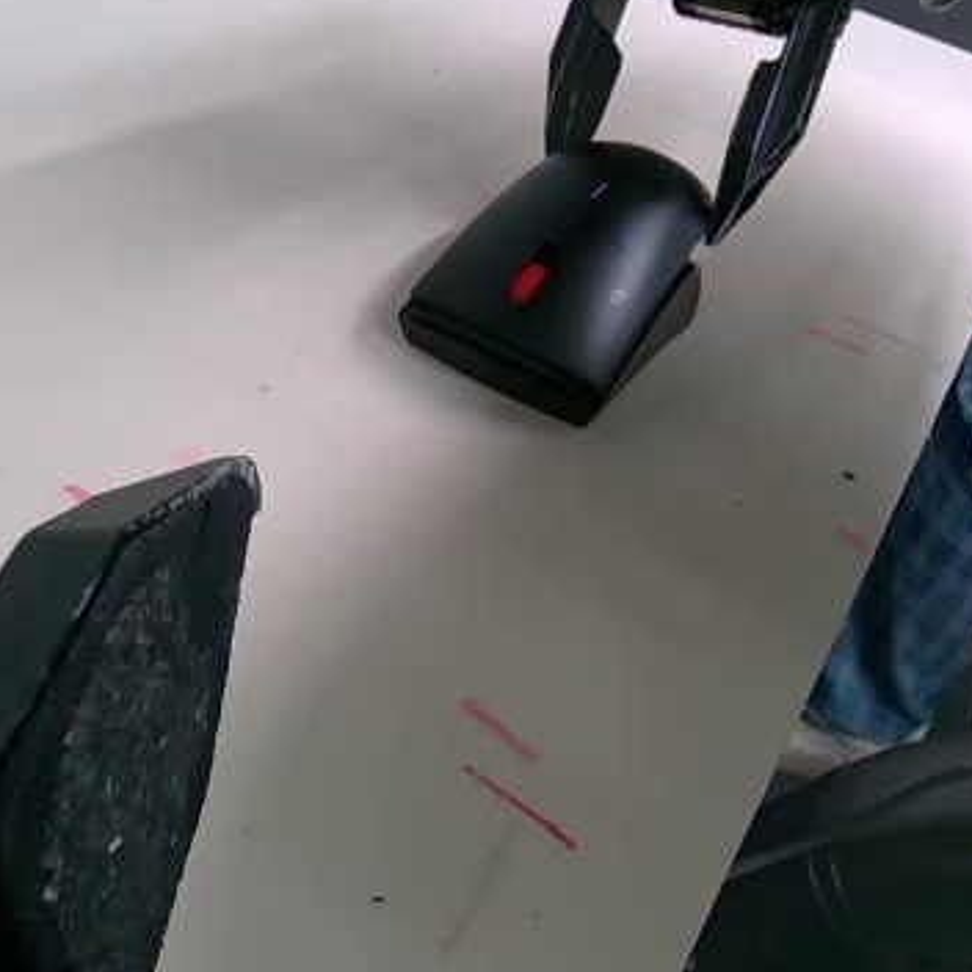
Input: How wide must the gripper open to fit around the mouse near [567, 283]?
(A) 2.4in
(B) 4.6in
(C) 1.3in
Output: (A)
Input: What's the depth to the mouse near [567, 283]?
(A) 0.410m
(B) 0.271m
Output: (B)
